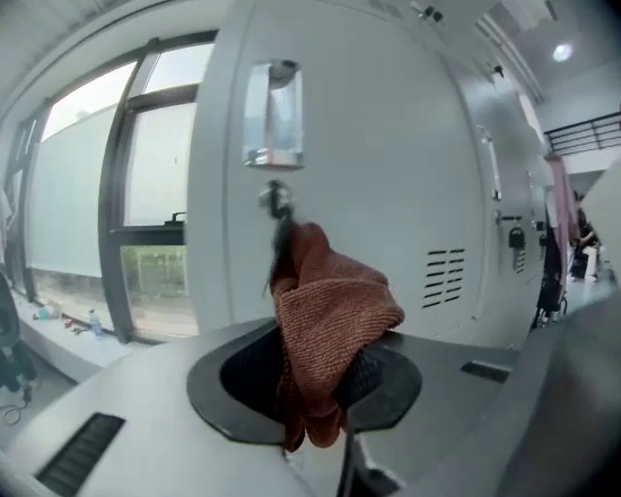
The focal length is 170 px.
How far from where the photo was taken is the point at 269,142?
10.4 centimetres

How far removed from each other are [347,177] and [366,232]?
4.4 centimetres

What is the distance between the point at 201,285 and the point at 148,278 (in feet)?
3.486

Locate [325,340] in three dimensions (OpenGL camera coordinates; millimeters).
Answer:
(7, -41, -72)

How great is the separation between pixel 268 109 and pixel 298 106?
24 millimetres

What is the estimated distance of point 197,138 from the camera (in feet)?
0.305

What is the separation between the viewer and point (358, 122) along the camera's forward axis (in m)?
0.118

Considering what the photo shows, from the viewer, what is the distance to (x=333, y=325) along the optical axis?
7.4 centimetres

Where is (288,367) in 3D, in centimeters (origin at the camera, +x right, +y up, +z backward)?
(-1.1, -6.6, -8.4)

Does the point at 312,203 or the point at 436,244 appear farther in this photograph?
the point at 436,244

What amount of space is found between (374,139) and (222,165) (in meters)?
0.121

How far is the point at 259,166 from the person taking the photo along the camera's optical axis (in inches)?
4.15

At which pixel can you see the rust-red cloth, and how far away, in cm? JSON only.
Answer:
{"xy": [331, 314], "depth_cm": 7.6}

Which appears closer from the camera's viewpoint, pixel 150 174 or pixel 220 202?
pixel 220 202

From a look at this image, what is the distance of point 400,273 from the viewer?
13.9cm

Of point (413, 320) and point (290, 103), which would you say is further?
point (413, 320)

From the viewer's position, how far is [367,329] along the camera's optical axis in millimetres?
69

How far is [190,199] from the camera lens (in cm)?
9.8
